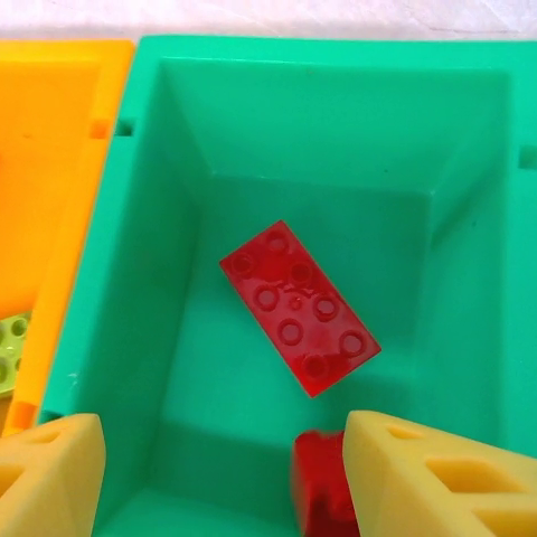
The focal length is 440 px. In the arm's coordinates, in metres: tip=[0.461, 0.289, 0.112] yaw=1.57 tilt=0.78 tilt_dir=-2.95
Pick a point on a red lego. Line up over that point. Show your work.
Red lego: at (311, 324)
Where the gripper would land: (263, 421)
Error right in the picture ≈ 0.021 m
Error up in the picture ≈ 0.035 m
Picture right, in the arm's axes = (cos(yaw), sin(yaw)) = (cos(1.57), sin(1.57)) = (0.001, 1.000)
Picture up, in the arm's axes = (-sin(yaw), cos(yaw)) = (-1.000, 0.001)
Move = error right × picture right + error up × picture up = 0.021 × (0.001, 1.000) + 0.035 × (-1.000, 0.001) = (-0.035, 0.021) m
Goal = tip + move = (0.461, 0.289) + (-0.035, 0.021) = (0.426, 0.310) m
Length of the move = √((-0.035)² + 0.021²) = 0.041 m
Already lined up (within 0.02 m)? 0.041 ≥ 0.02, so no
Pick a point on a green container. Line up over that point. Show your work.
Green container: at (401, 156)
Where the gripper would land: (263, 421)
Error right in the picture ≈ 0.058 m
Error up in the picture ≈ 0.095 m
Picture right, in the arm's axes = (cos(yaw), sin(yaw)) = (cos(1.57), sin(1.57)) = (0.001, 1.000)
Picture up, in the arm's axes = (-sin(yaw), cos(yaw)) = (-1.000, 0.001)
Move = error right × picture right + error up × picture up = 0.058 × (0.001, 1.000) + 0.095 × (-1.000, 0.001) = (-0.095, 0.058) m
Goal = tip + move = (0.461, 0.289) + (-0.095, 0.058) = (0.366, 0.347) m
Length of the move = √((-0.095)² + 0.058²) = 0.111 m
Already lined up (within 0.02 m)? 0.111 ≥ 0.02, so no
